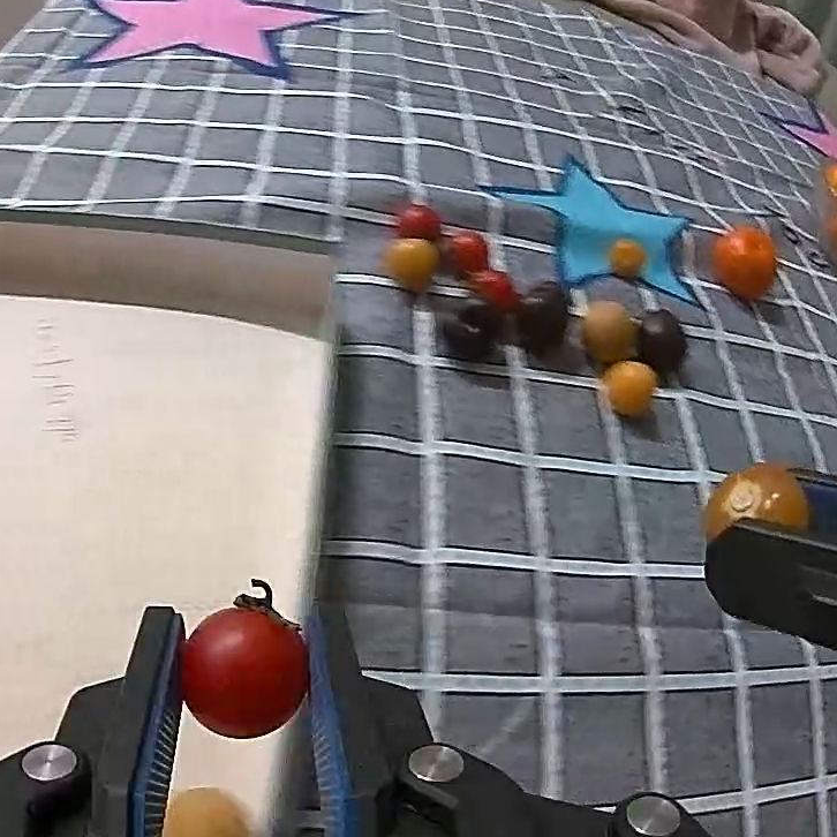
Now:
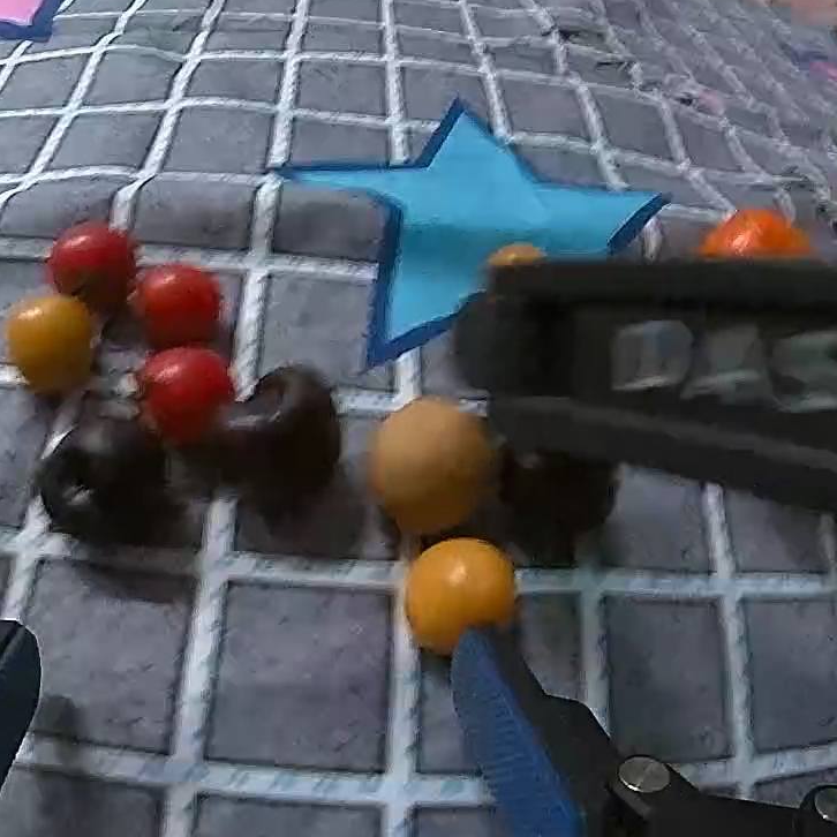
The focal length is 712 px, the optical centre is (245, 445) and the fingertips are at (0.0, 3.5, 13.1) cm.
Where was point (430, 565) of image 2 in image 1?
[616, 372]
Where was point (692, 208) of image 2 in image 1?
[707, 225]
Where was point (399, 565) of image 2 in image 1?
[596, 378]
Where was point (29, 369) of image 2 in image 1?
[402, 277]
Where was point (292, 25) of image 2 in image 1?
[456, 93]
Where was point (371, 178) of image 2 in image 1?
[538, 198]
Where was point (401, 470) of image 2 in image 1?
[601, 329]
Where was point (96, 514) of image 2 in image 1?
[477, 342]
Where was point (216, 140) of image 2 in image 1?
[442, 166]
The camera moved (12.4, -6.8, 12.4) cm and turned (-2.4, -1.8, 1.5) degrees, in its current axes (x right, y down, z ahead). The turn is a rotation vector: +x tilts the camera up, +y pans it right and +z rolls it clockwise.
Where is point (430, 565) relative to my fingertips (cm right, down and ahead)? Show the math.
In image 1: (616, 372)
Lens distortion: too large to triangulate
Estimated depth: about 12.5 cm
Right of the camera: about 3.4 cm
Down from the camera: about 2.2 cm
Offset = (right, down, depth) - fingertips = (3.4, 2.2, 12.5) - (0.0, 3.5, 13.1) = (3.4, -1.3, -0.6) cm
Between the fingers? maybe
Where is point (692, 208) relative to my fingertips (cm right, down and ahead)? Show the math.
In image 1: (707, 225)
Lens distortion: too large to triangulate
Estimated depth: about 19.7 cm
Right of the camera: about 15.1 cm
Down from the camera: about -8.0 cm
Offset = (right, down, depth) - fingertips = (15.1, -8.0, 19.7) - (0.0, 3.5, 13.1) = (15.1, -11.5, 6.6) cm
Between the fingers? no
